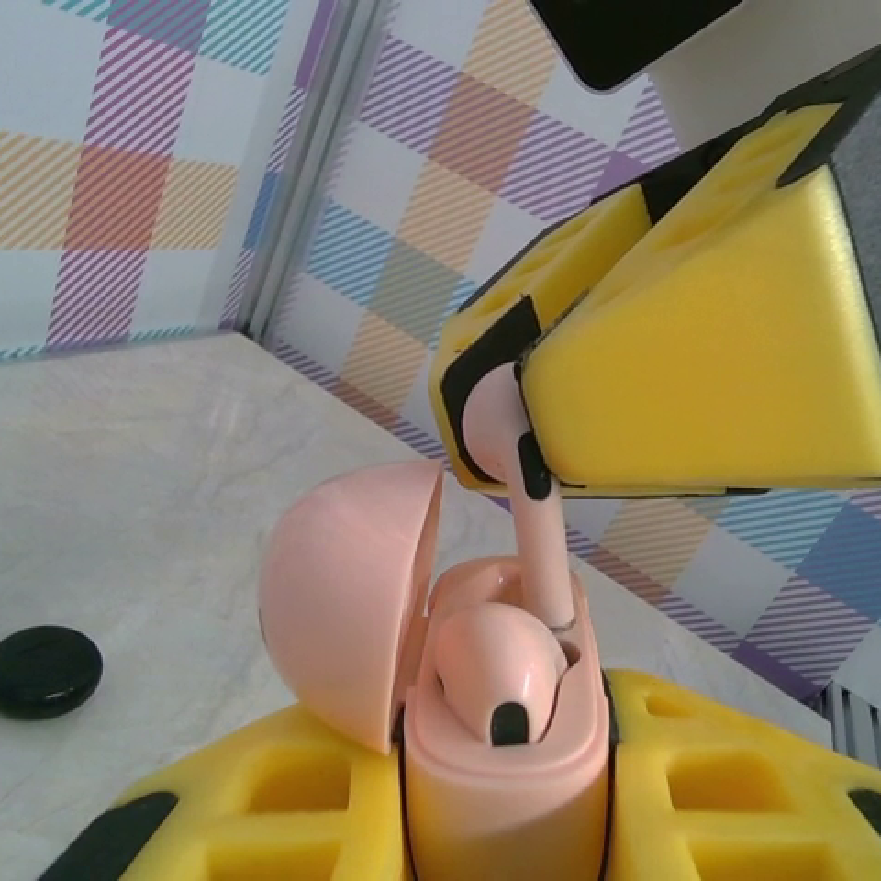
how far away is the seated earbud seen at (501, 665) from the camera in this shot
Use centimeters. approximately 6.4 centimeters
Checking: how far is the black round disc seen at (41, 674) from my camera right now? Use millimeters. approximately 333 millimeters
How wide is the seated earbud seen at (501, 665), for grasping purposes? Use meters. approximately 0.012 meters
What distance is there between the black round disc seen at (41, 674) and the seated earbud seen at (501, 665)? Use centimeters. approximately 35.6 centimeters
